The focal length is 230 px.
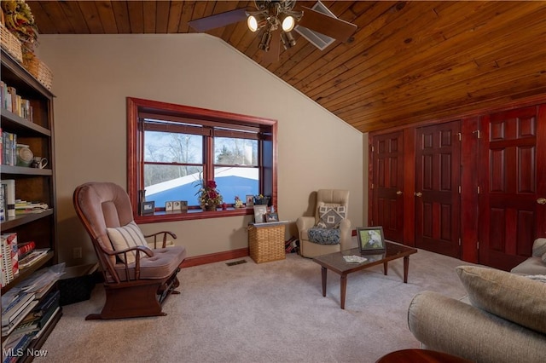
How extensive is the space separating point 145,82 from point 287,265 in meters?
2.95

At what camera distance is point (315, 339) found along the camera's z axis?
169 cm

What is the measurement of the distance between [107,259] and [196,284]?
990mm

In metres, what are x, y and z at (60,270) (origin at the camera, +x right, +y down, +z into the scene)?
(-1.79, 0.75, 1.96)

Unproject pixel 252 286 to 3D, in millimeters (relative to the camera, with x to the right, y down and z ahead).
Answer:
(-227, 1143, 2521)

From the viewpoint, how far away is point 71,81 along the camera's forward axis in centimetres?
252

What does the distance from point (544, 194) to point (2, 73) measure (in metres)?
5.02

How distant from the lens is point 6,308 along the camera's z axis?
53.0 inches

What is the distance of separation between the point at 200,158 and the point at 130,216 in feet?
4.44

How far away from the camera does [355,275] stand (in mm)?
2770

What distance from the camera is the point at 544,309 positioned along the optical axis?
800mm

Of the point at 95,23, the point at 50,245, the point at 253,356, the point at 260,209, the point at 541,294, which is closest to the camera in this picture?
the point at 541,294

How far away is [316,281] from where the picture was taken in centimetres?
263

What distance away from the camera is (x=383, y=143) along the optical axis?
169 inches

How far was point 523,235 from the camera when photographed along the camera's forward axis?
2.75 m

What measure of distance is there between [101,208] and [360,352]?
7.92 feet

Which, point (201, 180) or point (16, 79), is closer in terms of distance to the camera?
point (16, 79)

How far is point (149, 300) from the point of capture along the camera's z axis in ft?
6.48

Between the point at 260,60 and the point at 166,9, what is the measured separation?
53.4 inches

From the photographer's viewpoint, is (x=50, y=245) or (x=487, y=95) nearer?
(x=50, y=245)

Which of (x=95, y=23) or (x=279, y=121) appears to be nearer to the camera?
(x=95, y=23)

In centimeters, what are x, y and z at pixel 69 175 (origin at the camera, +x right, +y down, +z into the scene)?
(-221, -7, 253)

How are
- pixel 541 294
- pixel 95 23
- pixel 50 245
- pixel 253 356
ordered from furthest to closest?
pixel 95 23
pixel 50 245
pixel 253 356
pixel 541 294
